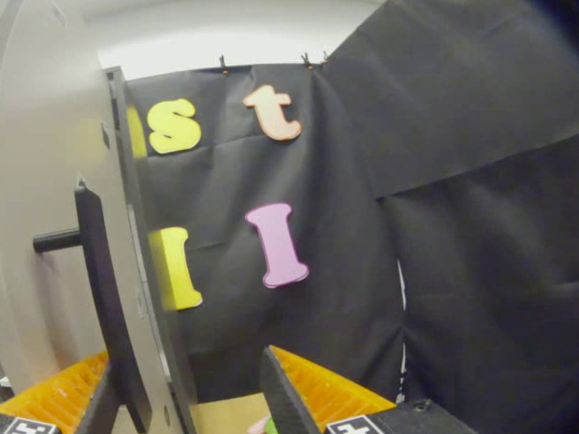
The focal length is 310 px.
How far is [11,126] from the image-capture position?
0.306 ft

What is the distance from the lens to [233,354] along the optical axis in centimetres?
71.4

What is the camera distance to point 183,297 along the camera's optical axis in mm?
713

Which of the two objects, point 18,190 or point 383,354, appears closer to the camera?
point 18,190

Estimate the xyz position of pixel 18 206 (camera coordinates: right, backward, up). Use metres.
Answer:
(-0.119, -0.094, 0.008)

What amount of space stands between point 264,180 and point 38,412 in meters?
0.804

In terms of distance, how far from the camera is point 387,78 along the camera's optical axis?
757mm

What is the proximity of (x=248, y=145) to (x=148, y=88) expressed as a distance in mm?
402

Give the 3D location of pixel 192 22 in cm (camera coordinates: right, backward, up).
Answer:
(-29.6, -92.9, 89.7)

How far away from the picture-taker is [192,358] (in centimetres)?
68.6

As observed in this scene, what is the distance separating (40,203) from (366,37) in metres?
0.982

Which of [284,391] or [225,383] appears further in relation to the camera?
[225,383]

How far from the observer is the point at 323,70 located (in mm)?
983

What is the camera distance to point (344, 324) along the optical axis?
31.42 inches

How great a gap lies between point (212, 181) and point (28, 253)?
2.361 ft

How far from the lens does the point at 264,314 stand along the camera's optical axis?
0.753 m

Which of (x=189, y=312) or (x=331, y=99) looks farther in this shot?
(x=331, y=99)

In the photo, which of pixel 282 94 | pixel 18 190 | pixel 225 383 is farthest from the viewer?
pixel 282 94

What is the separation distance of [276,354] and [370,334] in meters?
0.787

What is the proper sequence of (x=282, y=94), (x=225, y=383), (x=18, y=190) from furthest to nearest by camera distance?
(x=282, y=94)
(x=225, y=383)
(x=18, y=190)

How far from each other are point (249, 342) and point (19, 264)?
73.5cm

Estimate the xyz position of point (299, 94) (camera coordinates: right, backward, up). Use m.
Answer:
(0.062, -0.931, 0.454)

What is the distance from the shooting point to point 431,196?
728 mm
